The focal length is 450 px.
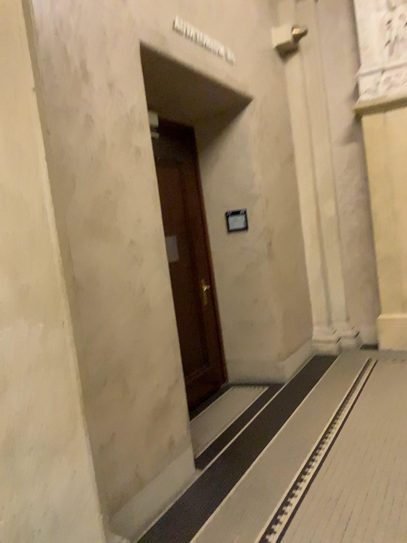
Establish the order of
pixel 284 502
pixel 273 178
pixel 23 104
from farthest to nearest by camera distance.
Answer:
pixel 273 178
pixel 284 502
pixel 23 104

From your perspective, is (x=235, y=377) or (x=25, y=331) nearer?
(x=25, y=331)

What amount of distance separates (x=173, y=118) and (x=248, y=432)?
2.69 m

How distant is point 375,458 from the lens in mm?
2766

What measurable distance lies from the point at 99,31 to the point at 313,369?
3552 mm

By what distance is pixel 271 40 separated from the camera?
473 centimetres

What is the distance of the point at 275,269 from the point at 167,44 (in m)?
2.24

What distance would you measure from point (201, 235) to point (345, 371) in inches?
75.1

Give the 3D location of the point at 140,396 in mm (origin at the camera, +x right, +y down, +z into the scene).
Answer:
(-350, 688, 2449)

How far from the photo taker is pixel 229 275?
174 inches

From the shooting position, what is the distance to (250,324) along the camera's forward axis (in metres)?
4.39

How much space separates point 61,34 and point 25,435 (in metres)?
1.78

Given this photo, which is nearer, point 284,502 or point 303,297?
point 284,502

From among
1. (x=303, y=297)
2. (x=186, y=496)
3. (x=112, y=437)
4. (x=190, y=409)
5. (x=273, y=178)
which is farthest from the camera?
(x=303, y=297)

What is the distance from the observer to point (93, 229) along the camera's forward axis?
2.23 m

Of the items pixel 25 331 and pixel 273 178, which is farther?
pixel 273 178

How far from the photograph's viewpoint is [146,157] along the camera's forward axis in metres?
2.66

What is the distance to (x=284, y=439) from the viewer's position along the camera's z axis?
10.3 ft

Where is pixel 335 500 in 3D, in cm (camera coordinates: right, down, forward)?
(69, 122, 240)

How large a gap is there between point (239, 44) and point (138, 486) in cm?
359

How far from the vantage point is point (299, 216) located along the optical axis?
16.3 feet

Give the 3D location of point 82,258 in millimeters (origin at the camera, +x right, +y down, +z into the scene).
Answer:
(-579, -53, 2146)

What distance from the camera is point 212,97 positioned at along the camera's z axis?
150 inches
